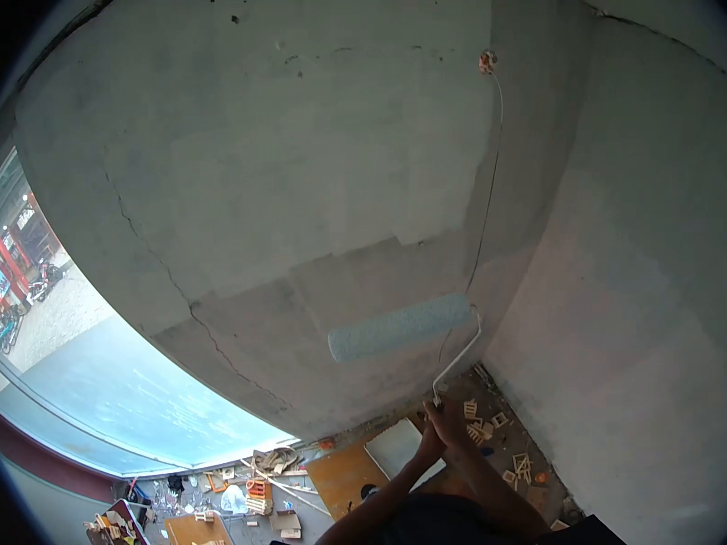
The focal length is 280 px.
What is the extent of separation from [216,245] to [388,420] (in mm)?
2053

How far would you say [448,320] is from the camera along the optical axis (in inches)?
16.43

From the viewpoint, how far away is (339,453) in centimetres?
125.8

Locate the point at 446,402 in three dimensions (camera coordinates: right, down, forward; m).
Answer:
(0.163, 0.262, 0.496)

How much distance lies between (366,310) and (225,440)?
1576 mm

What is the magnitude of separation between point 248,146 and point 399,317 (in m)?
0.41

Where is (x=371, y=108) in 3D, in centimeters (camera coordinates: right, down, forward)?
(1.1, -33.1, 49.2)

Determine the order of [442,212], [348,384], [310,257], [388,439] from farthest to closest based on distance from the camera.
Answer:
1. [348,384]
2. [388,439]
3. [442,212]
4. [310,257]

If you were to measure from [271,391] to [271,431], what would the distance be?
2.433ft

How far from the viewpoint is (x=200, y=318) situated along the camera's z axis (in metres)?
0.70

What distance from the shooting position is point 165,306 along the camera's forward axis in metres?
0.60

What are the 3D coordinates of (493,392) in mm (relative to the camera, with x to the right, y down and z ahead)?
(1155, 1094, 2141)

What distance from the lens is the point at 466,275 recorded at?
1.11 m

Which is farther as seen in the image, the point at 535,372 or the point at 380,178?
the point at 535,372

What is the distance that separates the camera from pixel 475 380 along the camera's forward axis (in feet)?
7.39

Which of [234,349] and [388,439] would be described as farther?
[388,439]

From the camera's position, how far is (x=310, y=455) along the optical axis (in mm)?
1922

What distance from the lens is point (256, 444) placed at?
1.75 metres

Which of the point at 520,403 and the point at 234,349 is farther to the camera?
the point at 520,403

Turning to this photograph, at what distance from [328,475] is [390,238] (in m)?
1.25

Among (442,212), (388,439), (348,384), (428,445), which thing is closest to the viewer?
(428,445)

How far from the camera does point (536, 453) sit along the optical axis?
1684 mm

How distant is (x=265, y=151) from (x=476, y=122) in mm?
522
